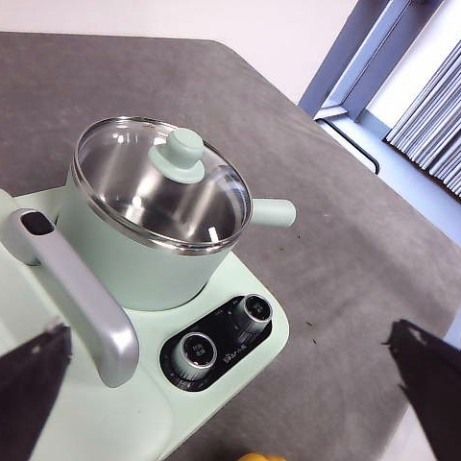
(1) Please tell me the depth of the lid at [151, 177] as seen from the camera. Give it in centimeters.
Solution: Estimated at 34.9 centimeters.
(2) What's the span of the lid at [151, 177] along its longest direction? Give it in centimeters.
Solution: Around 15.2 centimeters, longest side.
